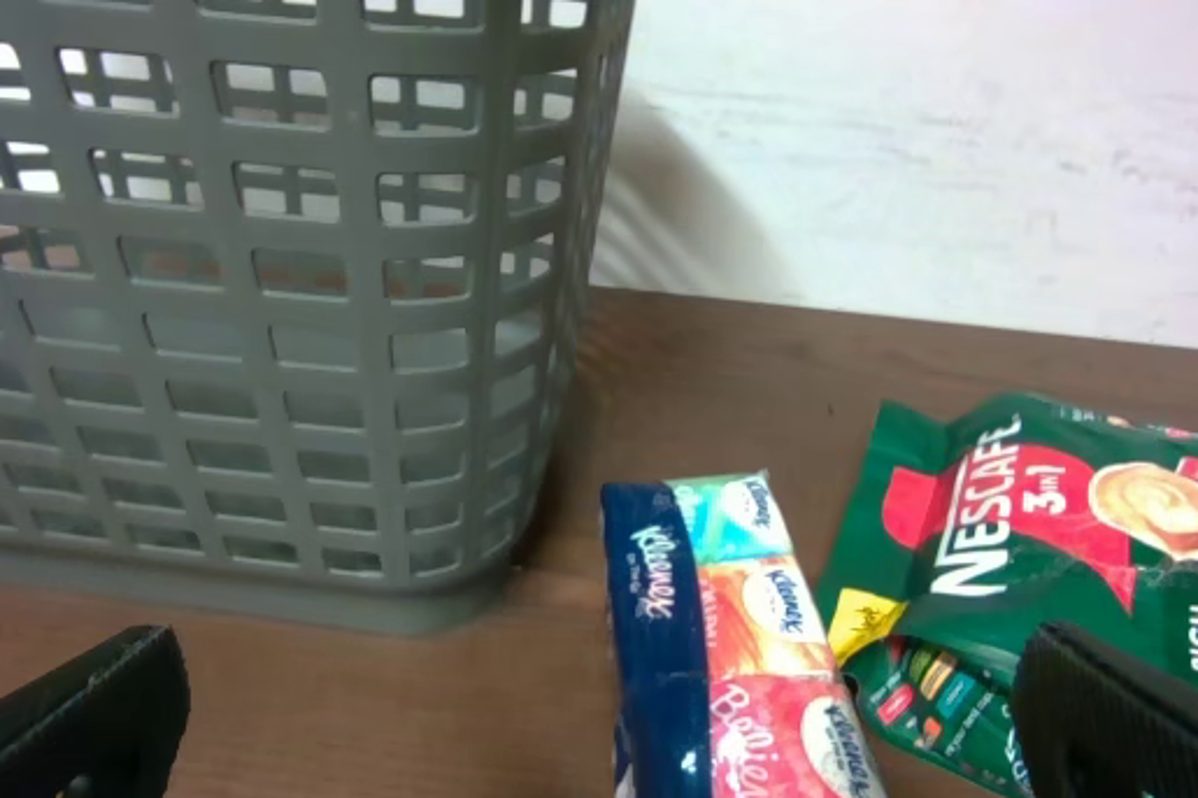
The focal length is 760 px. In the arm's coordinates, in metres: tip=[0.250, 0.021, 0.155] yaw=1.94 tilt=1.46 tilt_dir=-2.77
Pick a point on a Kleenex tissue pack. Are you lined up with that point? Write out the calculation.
Kleenex tissue pack: pixel (736, 664)
Going straight down, the gripper lands: below the image
Offset right in the image ≈ 0.044 m
Offset up in the image ≈ 0.100 m
Image right, in the arm's axes = (cos(yaw), sin(yaw)) = (cos(1.94), sin(1.94)) = (-0.361, 0.933)
Image up, in the arm's axes = (-sin(yaw), cos(yaw)) = (-0.933, -0.361)
Move = offset right * image right + offset up * image up = 0.044 * (-0.361, 0.933) + 0.100 * (-0.933, -0.361) = (-0.109, 0.005) m
Goal = tip + move = (0.250, 0.021) + (-0.109, 0.005) = (0.141, 0.026) m
Length of the move = sqrt((-0.109)^2 + 0.005^2) = 0.109 m
Lined up (within 0.02 m)? 0.109 >= 0.02, so no
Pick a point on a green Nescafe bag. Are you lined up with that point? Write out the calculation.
Green Nescafe bag: pixel (1101, 580)
Going straight down, the gripper lands: below the image
Offset right in the image ≈ 0.176 m
Offset up in the image ≈ 0.134 m
Image right, in the arm's axes = (cos(yaw), sin(yaw)) = (cos(1.94), sin(1.94)) = (-0.361, 0.933)
Image up, in the arm's axes = (-sin(yaw), cos(yaw)) = (-0.933, -0.361)
Move = offset right * image right + offset up * image up = 0.176 * (-0.361, 0.933) + 0.134 * (-0.933, -0.361) = (-0.189, 0.116) m
Goal = tip + move = (0.250, 0.021) + (-0.189, 0.116) = (0.061, 0.137) m
Length of the move = sqrt((-0.189)^2 + 0.116^2) = 0.222 m
Lined up (within 0.02 m)? 0.222 >= 0.02, so no
